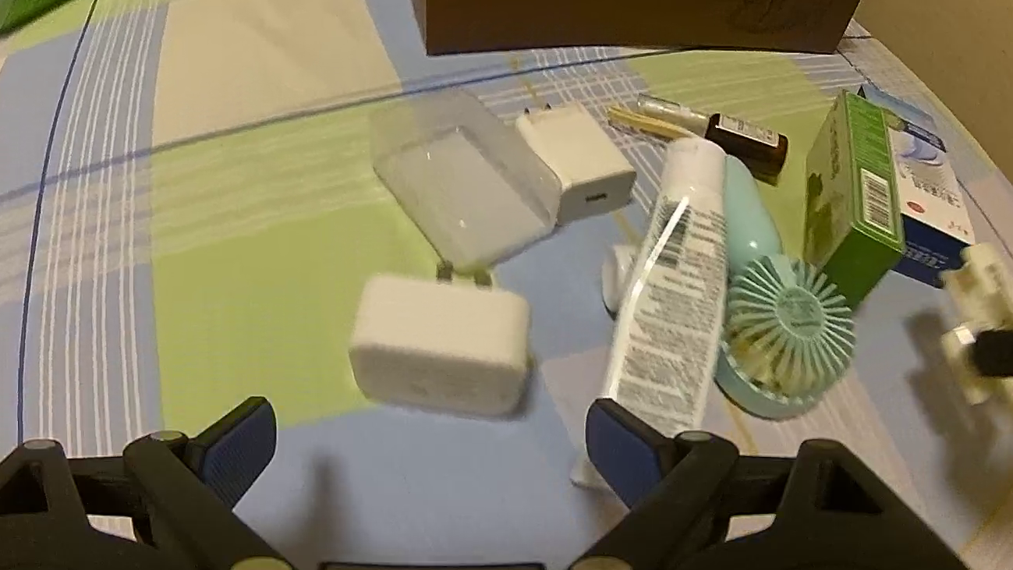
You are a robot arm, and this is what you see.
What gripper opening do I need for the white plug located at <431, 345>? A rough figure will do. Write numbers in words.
Six centimetres.
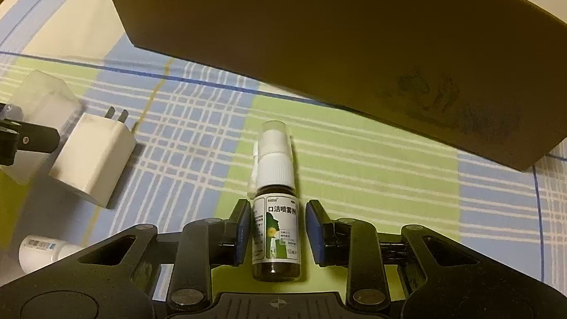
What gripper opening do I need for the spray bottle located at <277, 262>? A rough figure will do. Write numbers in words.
Two centimetres.
